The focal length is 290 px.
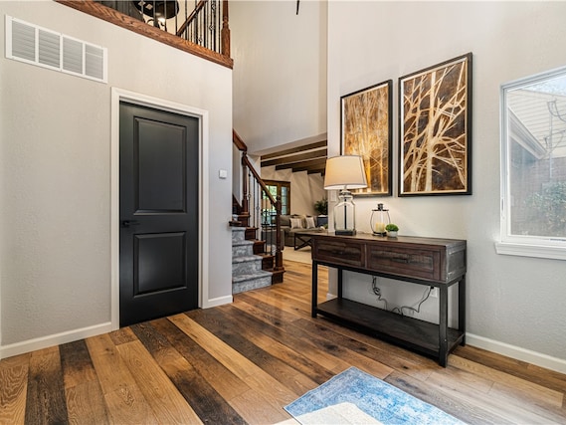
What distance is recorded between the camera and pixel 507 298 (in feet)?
6.70

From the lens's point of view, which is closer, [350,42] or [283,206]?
[350,42]

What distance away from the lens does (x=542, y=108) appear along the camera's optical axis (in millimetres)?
1952

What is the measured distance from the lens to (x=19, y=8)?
2.22 metres

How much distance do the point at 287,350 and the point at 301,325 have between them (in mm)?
480

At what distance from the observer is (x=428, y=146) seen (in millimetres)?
2430

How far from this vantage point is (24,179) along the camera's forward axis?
224cm

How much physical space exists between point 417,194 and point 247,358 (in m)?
1.94

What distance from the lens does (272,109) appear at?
4914 mm

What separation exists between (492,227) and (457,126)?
0.83 meters

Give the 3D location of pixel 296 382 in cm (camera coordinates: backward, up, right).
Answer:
(-178, -106, 9)

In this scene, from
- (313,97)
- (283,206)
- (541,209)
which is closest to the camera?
(541,209)

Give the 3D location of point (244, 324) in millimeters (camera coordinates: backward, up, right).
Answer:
(-2695, -1047, -355)

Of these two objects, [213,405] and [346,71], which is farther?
[346,71]

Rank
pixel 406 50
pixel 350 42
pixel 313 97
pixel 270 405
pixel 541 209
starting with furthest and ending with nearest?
1. pixel 313 97
2. pixel 350 42
3. pixel 406 50
4. pixel 541 209
5. pixel 270 405

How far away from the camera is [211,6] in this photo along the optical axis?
3690 millimetres

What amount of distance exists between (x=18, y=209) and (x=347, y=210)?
280 centimetres

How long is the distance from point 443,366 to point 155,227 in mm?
2675

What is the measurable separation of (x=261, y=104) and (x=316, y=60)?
4.67 feet

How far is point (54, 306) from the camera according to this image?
7.70 ft

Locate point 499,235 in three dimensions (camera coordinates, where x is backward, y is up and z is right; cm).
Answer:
(-208, -17, 162)

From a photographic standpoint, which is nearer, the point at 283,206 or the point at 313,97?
the point at 313,97

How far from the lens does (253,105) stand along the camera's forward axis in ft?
17.8
